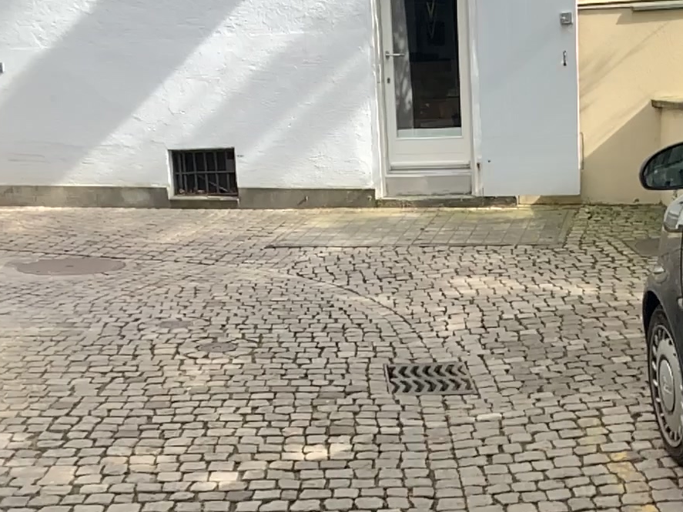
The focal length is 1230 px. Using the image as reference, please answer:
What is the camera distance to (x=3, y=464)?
14.8 ft

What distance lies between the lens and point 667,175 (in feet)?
11.6

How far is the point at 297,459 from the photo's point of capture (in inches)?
179

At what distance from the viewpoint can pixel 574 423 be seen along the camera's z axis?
190 inches

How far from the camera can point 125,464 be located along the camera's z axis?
4502mm
